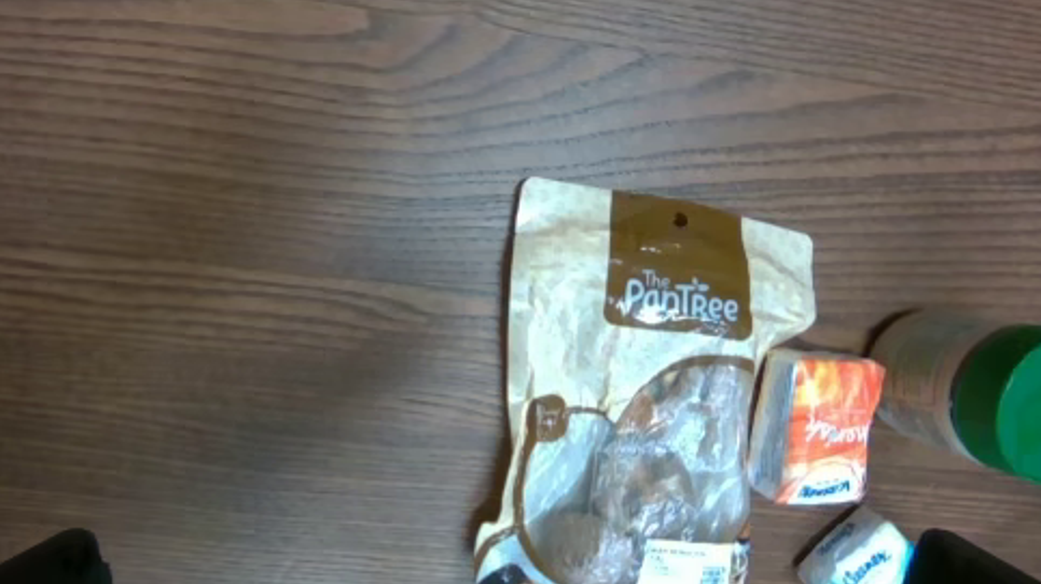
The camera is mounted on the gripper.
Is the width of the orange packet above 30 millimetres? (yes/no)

Yes

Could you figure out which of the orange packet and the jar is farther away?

The orange packet

